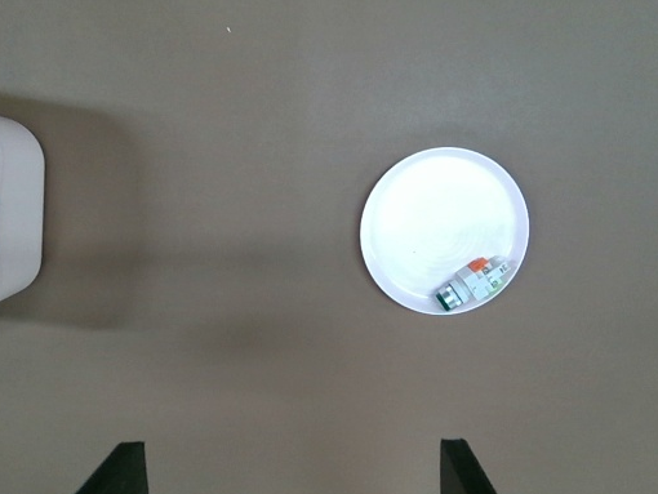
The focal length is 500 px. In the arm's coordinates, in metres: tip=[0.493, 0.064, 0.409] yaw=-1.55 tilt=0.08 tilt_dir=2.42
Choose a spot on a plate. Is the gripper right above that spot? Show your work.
Plate: pixel (445, 208)
Where the gripper would land: (332, 256)
Offset right in the picture ≈ 0.129 m
Offset up in the picture ≈ 0.054 m
Picture right, in the arm's axes = (cos(yaw), sin(yaw)) = (cos(-1.55), sin(-1.55)) = (0.021, -1.000)
Picture up, in the arm's axes = (-sin(yaw), cos(yaw)) = (1.000, 0.021)
Move = offset right × picture right + offset up × picture up = 0.129 × (0.021, -1.000) + 0.054 × (1.000, 0.021) = (0.057, -0.128) m
Target = tip + move = (0.493, 0.064) + (0.057, -0.128) = (0.550, -0.064) m
Distance to move = √(0.057² + (-0.128)²) = 0.140 m
Lined up (within 0.02 m)? 0.140 ≥ 0.02, so no
